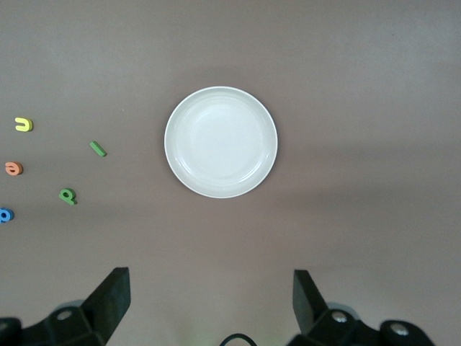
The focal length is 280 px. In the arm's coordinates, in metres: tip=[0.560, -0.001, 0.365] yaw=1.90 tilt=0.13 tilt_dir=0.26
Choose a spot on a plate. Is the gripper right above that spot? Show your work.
Plate: pixel (221, 132)
Going straight down, the gripper lands at: (226, 158)
Offset right in the picture ≈ -0.008 m
Offset up in the picture ≈ 0.047 m
Picture right, in the arm's axes = (cos(yaw), sin(yaw)) = (cos(1.90), sin(1.90)) = (-0.323, 0.946)
Picture up, in the arm's axes = (-sin(yaw), cos(yaw)) = (-0.946, -0.323)
Move = offset right · picture right + offset up · picture up = -0.008 · (-0.323, 0.946) + 0.047 · (-0.946, -0.323) = (-0.042, -0.023) m
New position = tip + move = (0.560, -0.001) + (-0.042, -0.023) = (0.518, -0.024) m
Distance to move = √((-0.042)² + (-0.023)²) = 0.048 m
Lined up (within 0.02 m)? 0.048 ≥ 0.02, so no
